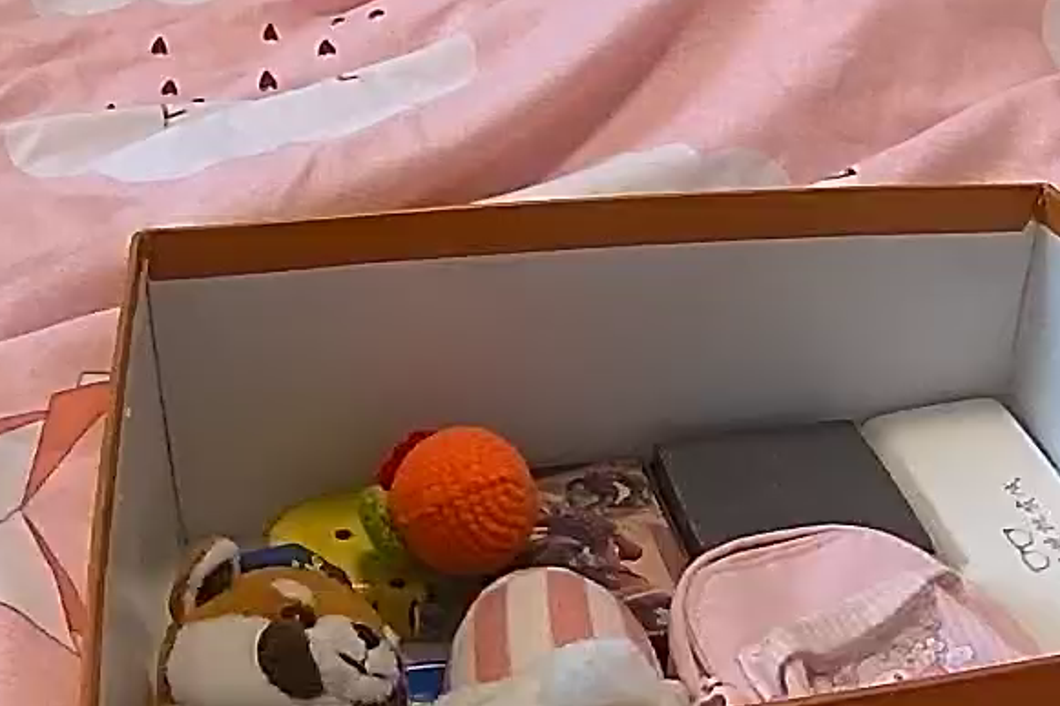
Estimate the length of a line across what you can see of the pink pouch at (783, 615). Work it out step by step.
Real span ≈ 7.7 cm
Edges: (674, 633), (968, 586)
Span in the image = sqrt((968 - 674)^2 + (633 - 586)^2) = 298 px
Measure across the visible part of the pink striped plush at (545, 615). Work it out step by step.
Real span ≈ 4.0 cm
Edges: (458, 637), (615, 598)
Span in the image = sqrt((615 - 458)^2 + (637 - 598)^2) = 162 px
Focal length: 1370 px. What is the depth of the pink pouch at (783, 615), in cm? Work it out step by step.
Distance from the camera = focal length * real span / span in the image = 1370 * 7.7 / 298 = 35.4 cm
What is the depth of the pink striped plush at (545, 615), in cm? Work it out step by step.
Distance from the camera = focal length * real span / span in the image = 1370 * 4.0 / 162 = 33.8 cm
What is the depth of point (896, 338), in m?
0.448
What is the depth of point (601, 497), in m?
0.433
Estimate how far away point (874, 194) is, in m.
0.418
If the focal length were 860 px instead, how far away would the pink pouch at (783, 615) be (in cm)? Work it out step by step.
Distance from the camera = focal length * real span / span in the image = 860 * 7.7 / 298 = 22.2 cm
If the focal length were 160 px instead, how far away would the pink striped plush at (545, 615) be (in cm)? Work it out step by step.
Distance from the camera = focal length * real span / span in the image = 160 * 4.0 / 162 = 4.0 cm
